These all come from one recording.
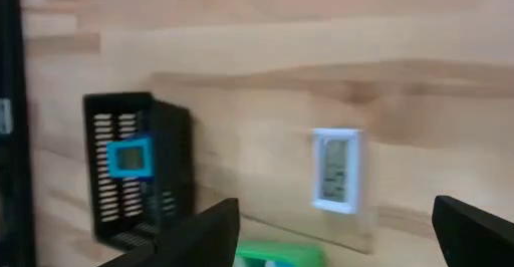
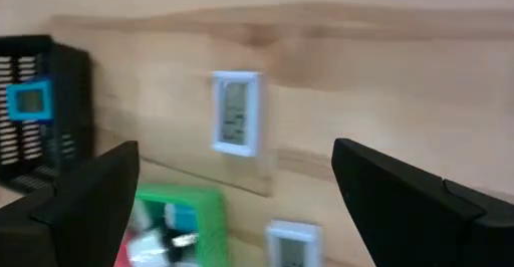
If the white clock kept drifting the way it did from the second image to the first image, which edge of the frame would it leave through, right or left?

Right.

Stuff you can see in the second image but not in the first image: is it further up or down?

Down.

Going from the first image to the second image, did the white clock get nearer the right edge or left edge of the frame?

Left edge.

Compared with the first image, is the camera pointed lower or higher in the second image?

Lower.

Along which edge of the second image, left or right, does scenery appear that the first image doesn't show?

Right.

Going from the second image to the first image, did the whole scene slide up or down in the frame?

Down.

